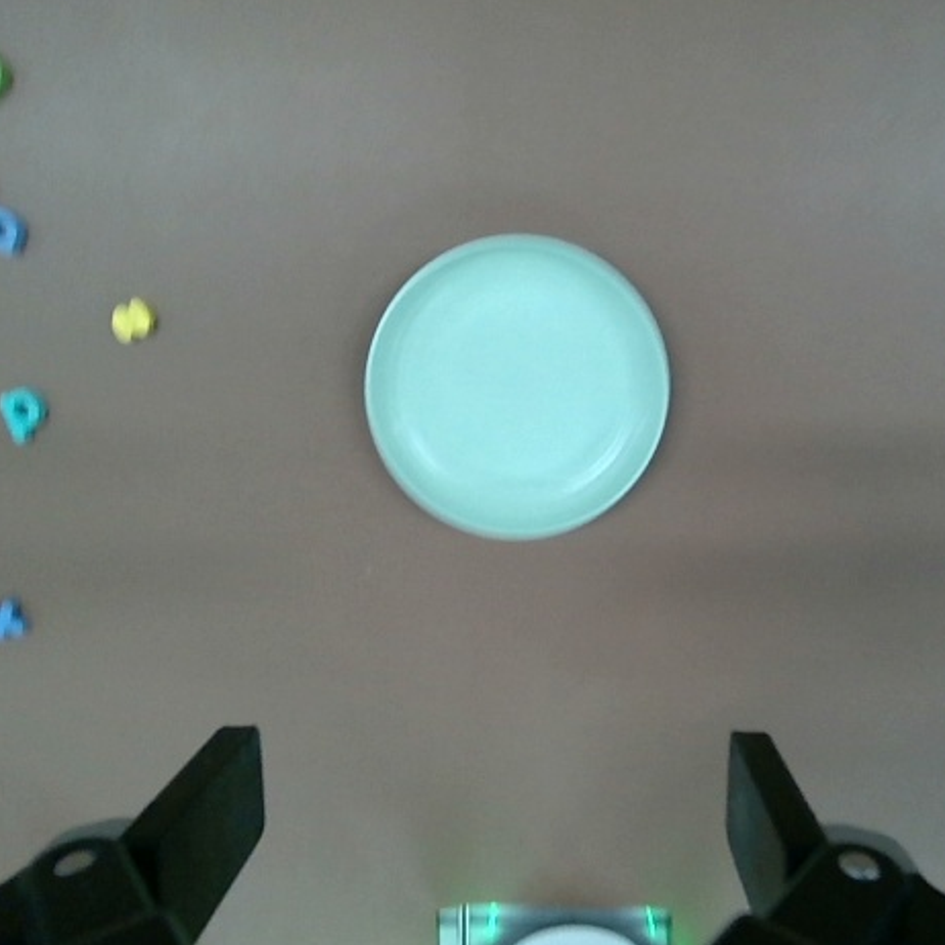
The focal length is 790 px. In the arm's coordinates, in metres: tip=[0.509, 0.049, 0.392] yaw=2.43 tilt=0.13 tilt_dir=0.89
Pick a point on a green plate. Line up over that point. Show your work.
Green plate: pixel (520, 385)
Where the gripper would land: (531, 410)
Gap right in the picture ≈ -0.007 m
Gap up in the picture ≈ 0.018 m
Picture right, in the arm's axes = (cos(yaw), sin(yaw)) = (cos(2.43), sin(2.43)) = (-0.757, 0.653)
Picture up, in the arm's axes = (-sin(yaw), cos(yaw)) = (-0.653, -0.757)
Move = gap right × picture right + gap up × picture up = -0.007 × (-0.757, 0.653) + 0.018 × (-0.653, -0.757) = (-0.006, -0.018) m
Target = tip + move = (0.509, 0.049) + (-0.006, -0.018) = (0.503, 0.031) m
Length of the move = √((-0.006)² + (-0.018)²) = 0.019 m
Already lined up (within 0.02 m)? 0.019 < 0.02, so yes
